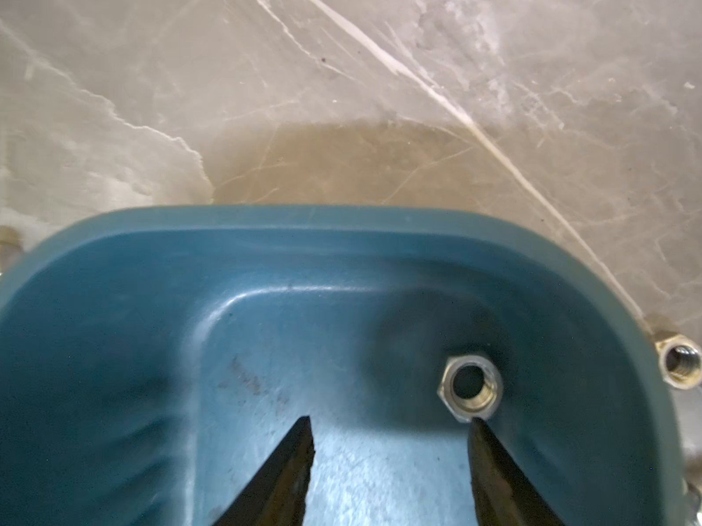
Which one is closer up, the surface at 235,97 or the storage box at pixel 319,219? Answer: storage box at pixel 319,219
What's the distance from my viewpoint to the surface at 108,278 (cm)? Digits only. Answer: 9.3
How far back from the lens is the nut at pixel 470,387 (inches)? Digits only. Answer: 4.6
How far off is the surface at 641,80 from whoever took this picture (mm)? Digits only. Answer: 119
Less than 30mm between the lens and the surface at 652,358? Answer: no
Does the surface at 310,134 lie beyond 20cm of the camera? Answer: no
